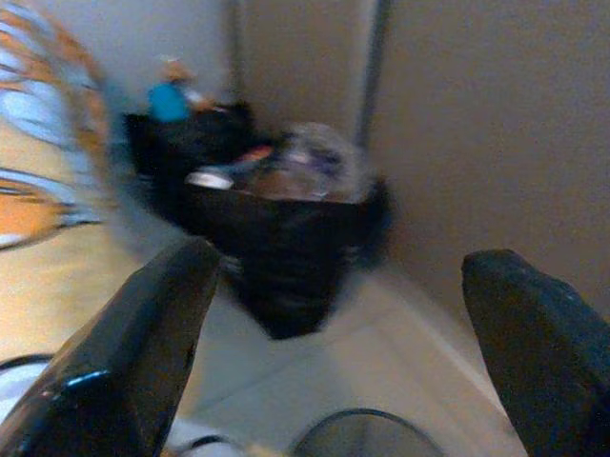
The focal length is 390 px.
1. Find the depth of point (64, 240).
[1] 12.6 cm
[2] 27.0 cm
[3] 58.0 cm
[2]
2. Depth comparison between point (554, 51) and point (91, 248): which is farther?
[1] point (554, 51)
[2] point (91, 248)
[1]
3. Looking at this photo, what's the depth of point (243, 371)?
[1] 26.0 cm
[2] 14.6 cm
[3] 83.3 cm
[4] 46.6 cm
[3]
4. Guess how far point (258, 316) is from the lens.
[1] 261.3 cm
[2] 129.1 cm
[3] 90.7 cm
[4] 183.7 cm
[3]
